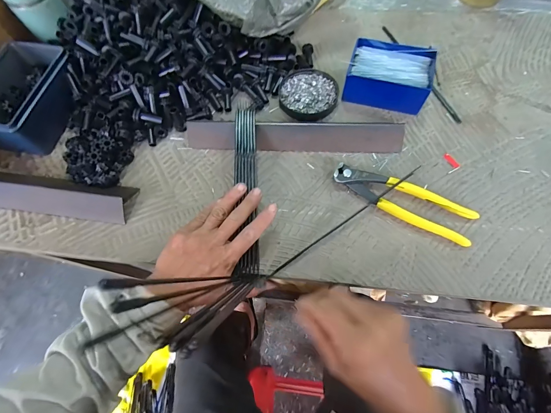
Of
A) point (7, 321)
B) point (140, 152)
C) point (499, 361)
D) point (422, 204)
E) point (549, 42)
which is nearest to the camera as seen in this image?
point (422, 204)

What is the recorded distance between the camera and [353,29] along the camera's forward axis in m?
0.471

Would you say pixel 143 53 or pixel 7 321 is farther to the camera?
pixel 7 321

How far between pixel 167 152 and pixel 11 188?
210 mm

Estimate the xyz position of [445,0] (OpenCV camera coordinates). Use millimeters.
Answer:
(301, -365, 489)

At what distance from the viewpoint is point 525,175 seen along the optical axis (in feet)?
1.128

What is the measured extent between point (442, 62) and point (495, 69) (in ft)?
0.259

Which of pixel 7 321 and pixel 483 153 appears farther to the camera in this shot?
pixel 7 321

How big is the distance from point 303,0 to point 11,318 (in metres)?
1.572

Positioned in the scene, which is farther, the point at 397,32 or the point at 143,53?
the point at 397,32

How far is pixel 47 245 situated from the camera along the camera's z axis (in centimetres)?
33.9

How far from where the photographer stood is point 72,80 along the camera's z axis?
1.289 feet

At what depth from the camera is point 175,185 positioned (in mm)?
362

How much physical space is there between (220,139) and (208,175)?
5.4cm

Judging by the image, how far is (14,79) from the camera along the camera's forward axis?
1.366 feet

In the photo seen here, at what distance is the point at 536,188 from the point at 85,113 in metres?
0.589

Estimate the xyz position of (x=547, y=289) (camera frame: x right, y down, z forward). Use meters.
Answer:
(0.284, 0.087, 0.289)

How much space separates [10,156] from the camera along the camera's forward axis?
0.401 meters

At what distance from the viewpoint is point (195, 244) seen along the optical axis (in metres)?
0.294

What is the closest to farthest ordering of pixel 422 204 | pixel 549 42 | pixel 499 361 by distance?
pixel 422 204 < pixel 549 42 < pixel 499 361

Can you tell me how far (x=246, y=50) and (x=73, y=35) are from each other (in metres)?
0.251

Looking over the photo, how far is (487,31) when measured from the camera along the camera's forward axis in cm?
45.6

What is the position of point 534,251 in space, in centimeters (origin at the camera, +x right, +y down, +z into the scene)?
(28.5, 4.9, 30.4)
